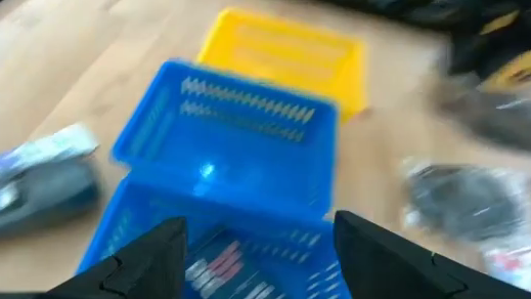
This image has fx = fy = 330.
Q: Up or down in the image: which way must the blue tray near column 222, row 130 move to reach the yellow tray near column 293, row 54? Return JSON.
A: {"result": "up"}
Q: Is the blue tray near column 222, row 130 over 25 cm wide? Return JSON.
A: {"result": false}
